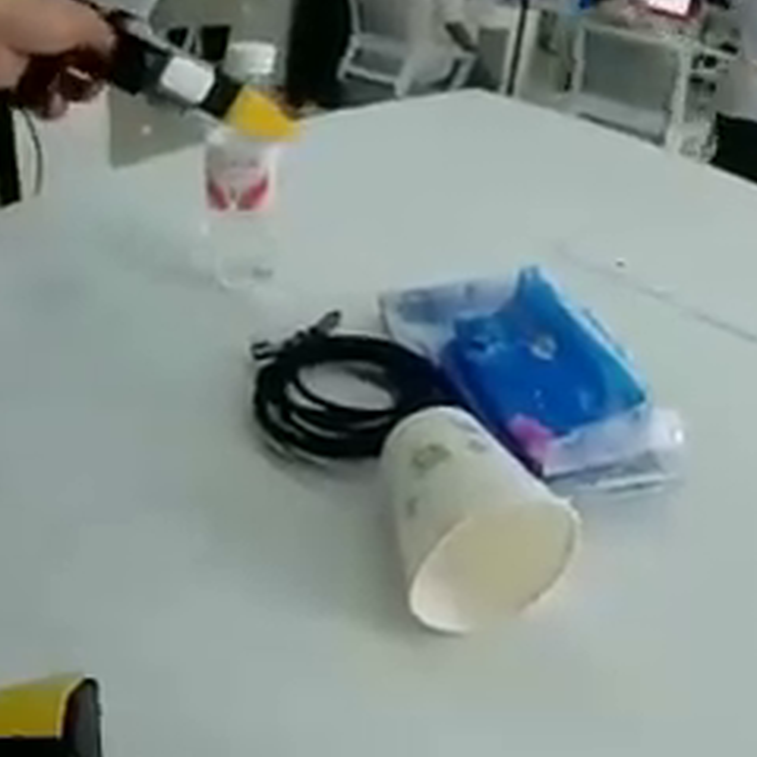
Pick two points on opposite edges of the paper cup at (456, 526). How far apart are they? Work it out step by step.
Actual size ≈ 6.6 cm
Edge pixels: (407, 581), (517, 460)
Apparent size = √((517 - 407)² + (581 - 460)²) = 164 px
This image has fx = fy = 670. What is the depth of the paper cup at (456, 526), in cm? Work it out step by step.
Distance from the camera = focal length × actual size / apparent size = 670 × 6.6 / 164 = 27.0 cm
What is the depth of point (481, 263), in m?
0.559
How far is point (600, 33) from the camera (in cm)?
210.1
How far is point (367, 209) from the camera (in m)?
0.623
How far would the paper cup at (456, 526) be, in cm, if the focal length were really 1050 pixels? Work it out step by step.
Distance from the camera = focal length × actual size / apparent size = 1050 × 6.6 / 164 = 42.3 cm
